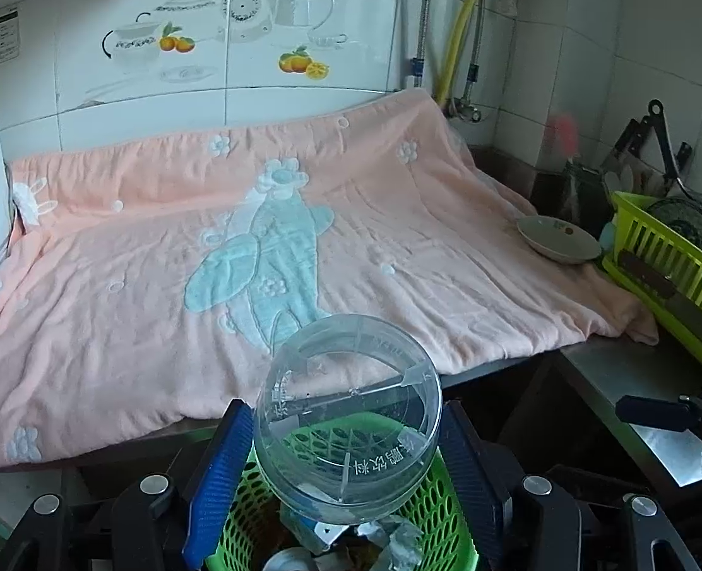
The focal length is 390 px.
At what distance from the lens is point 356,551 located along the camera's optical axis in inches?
15.17

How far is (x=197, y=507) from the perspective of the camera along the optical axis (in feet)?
0.220

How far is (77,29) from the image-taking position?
0.437 meters

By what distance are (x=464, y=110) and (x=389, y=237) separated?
15.16 inches

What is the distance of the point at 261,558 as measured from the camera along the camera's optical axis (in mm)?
386

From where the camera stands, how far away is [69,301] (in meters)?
0.419

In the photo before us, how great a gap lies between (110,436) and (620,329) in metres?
0.662

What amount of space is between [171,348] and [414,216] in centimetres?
50.9

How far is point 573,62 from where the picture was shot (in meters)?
0.667

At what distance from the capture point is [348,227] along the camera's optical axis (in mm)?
667

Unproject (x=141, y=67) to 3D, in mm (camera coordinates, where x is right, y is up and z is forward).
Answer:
(-366, 391, 536)

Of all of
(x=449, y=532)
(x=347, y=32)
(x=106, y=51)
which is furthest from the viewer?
(x=347, y=32)

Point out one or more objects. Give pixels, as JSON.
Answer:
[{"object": "clear tub", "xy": [348, 419]}]

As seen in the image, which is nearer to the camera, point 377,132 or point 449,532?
point 449,532

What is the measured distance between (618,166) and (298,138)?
2.533 ft

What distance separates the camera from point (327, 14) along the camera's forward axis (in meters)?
0.611

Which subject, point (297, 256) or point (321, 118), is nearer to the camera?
point (297, 256)

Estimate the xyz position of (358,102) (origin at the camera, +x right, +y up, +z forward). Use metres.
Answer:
(0.017, 0.377, 0.740)
